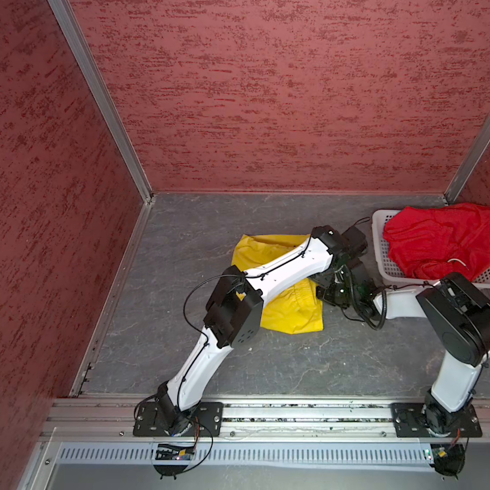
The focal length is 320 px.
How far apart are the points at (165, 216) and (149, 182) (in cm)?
17.1
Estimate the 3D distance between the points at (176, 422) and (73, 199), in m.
0.61
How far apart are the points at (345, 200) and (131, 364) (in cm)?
87.8
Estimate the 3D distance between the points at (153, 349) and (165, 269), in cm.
25.6
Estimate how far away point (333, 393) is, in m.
0.80
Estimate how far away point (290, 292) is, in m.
0.89
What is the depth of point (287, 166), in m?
1.17
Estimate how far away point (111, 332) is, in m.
0.89
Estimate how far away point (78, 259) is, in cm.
86.0
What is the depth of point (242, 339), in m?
0.57
